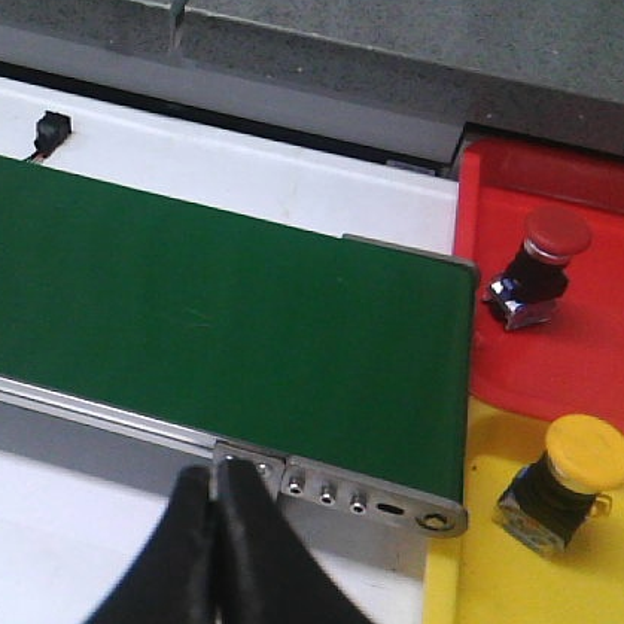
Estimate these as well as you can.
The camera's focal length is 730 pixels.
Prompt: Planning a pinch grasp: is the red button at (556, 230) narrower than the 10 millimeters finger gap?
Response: No.

